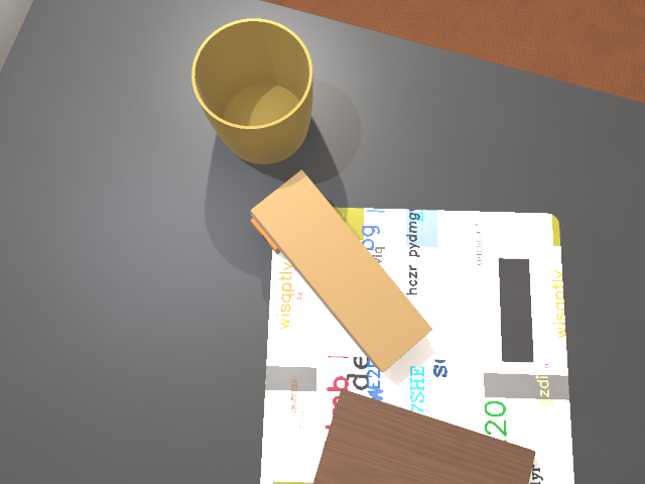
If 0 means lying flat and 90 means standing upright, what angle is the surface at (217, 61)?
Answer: 88 deg
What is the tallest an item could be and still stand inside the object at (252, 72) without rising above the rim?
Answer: 9.6 centimeters
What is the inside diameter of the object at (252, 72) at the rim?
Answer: 9.3 centimeters
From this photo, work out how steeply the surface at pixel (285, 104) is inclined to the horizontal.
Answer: 0 deg
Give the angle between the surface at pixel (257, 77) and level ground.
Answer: 82 deg
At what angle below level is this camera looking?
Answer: 78 deg
